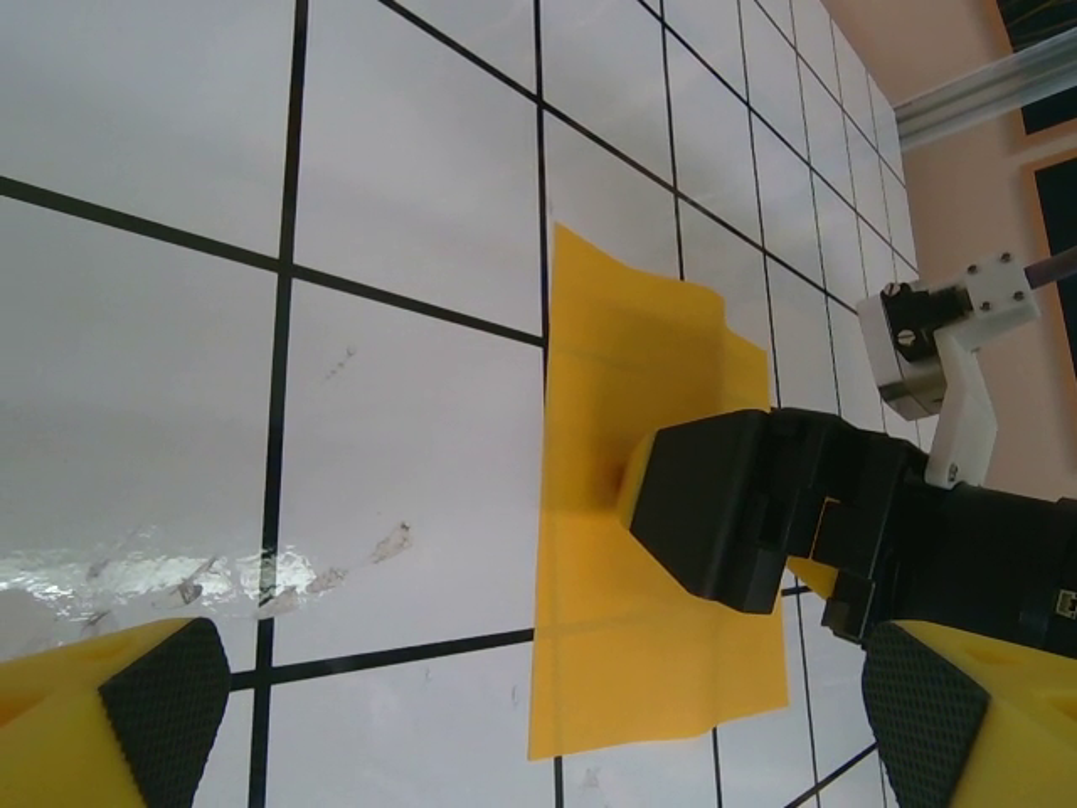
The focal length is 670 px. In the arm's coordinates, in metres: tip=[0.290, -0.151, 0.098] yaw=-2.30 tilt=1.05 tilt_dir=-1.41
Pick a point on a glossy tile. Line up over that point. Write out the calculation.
Glossy tile: pixel (413, 441)
Going straight down, the gripper lands at: (255, 627)
Gap right in the image ≈ 0.040 m
Gap up in the image ≈ 0.051 m
Image right, in the arm's axes = (cos(yaw), sin(yaw)) = (cos(-2.30), sin(-2.30)) = (-0.666, -0.746)
Image up, in the arm's axes = (-sin(yaw), cos(yaw)) = (0.746, -0.666)
Move = gap right * image right + gap up * image up = 0.040 * (-0.666, -0.746) + 0.051 * (0.746, -0.666) = (0.011, -0.064) m
Target = tip + move = (0.290, -0.151) + (0.011, -0.064) = (0.301, -0.215) m
Length of the move = sqrt(0.011^2 + (-0.064)^2) = 0.065 m
Lined up already (within 0.02 m)? 0.065 >= 0.02, so no
